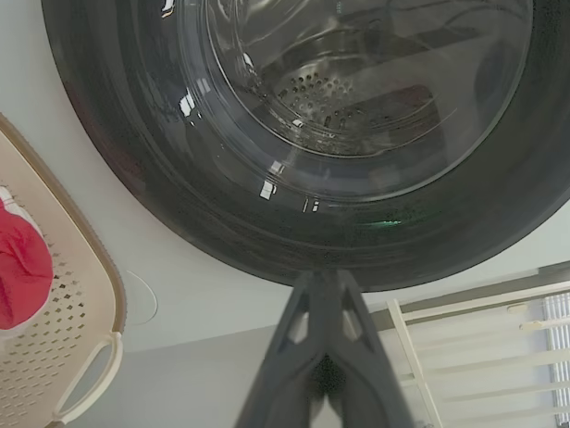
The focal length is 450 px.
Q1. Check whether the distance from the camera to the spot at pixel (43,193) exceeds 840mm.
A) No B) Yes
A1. A

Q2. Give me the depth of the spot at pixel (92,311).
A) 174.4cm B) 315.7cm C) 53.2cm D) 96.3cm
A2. C

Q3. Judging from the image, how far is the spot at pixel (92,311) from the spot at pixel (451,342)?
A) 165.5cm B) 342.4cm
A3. A

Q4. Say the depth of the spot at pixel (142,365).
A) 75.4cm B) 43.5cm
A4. A

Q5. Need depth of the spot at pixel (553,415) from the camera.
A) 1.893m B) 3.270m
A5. A

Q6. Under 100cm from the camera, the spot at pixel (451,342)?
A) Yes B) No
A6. B

